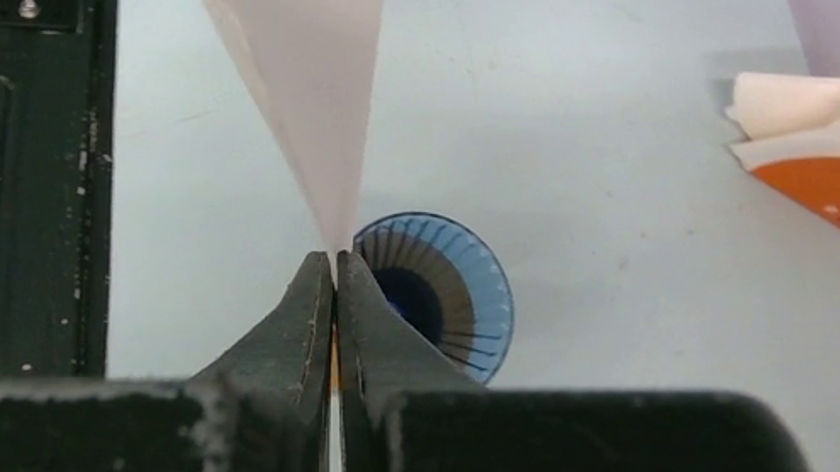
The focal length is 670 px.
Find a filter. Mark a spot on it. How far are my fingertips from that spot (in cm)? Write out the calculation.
Where the fingertips would meet: at (334, 265), depth ≈ 14.9 cm
Filter: at (440, 275), depth ≈ 36.4 cm
Forward = object depth - fingertip depth = 36.4 - 14.9 = 21.5 cm
Right of the fingertips ≈ 5.6 cm
Down from the fingertips ≈ 3.0 cm
Straight-line distance = √(forward² + right² + down²) = √(21.5² + 5.6² + 3.0²) = 22.4 cm
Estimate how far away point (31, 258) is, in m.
0.473
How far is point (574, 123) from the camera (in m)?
0.615
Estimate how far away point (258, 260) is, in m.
0.512
